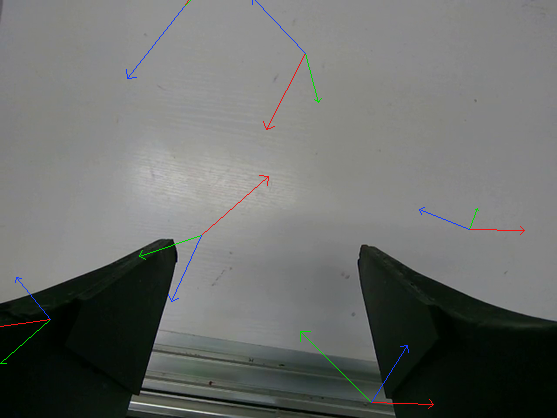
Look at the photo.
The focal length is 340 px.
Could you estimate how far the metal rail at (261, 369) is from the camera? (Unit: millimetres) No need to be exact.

~359 millimeters

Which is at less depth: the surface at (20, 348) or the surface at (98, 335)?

The surface at (20, 348)

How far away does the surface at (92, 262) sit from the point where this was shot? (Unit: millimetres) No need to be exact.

~345 millimeters

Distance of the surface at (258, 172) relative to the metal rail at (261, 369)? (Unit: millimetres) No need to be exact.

~207 millimeters

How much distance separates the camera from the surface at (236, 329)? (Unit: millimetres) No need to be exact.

~344 millimeters

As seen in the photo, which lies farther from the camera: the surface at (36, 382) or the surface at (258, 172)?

The surface at (258, 172)

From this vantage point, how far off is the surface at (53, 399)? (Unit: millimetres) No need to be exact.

~73 millimeters

